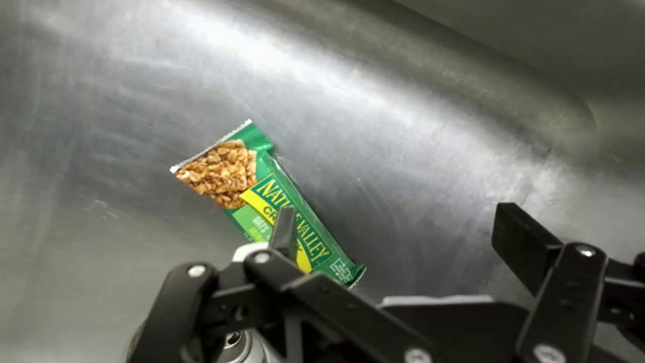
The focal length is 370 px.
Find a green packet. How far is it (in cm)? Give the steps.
Position in the image: (234, 172)
Edge pixels: (211, 146), (350, 285)
Size in the image = √((350 - 211)² + (285 - 146)²) = 197 px
Actual size ≈ 12.5 cm
Depth = focal length · actual size / size in the image = 370 · 12.5 / 197 = 23.5 cm
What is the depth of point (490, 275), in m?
0.26
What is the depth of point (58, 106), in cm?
22.3
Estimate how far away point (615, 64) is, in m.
0.17
